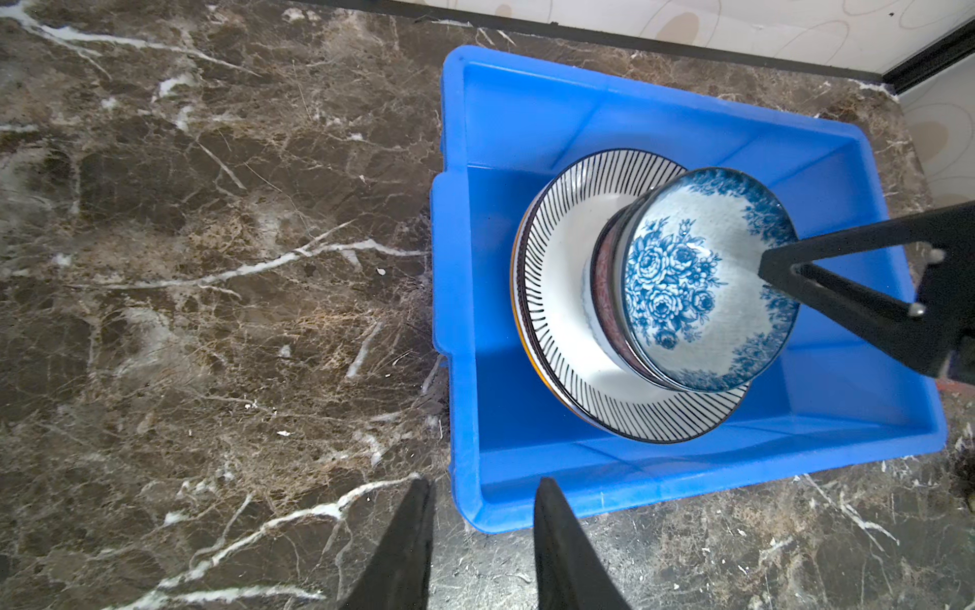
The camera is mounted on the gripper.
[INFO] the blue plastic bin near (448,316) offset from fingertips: Left: 15 mm, up: 7 mm, forward: 87 mm.
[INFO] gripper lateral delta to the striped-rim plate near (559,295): Right: 60 mm.
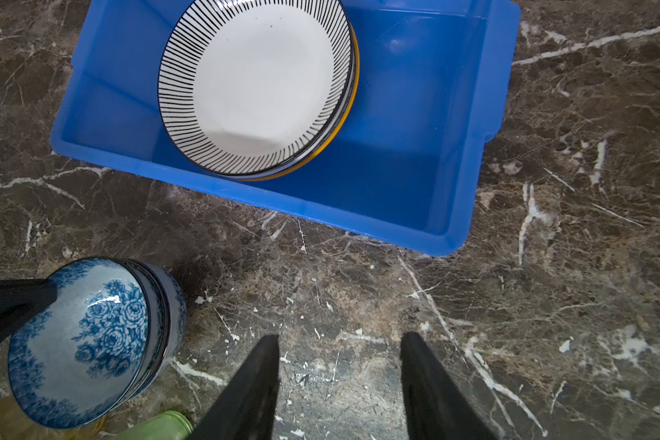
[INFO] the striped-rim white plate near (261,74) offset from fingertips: Left: 81 mm, up: 58 mm, forward: 258 mm.
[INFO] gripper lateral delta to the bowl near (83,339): Left: 242 mm.
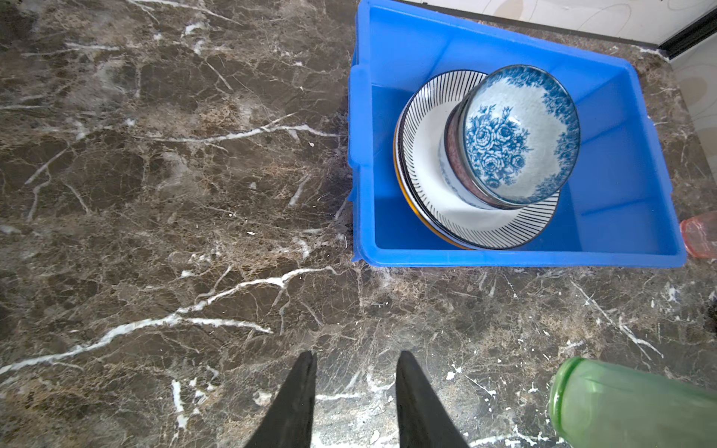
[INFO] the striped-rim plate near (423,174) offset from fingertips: Right: 81 mm, up: 6 mm, forward: 218 mm.
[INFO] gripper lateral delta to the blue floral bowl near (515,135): Right: 175 mm.
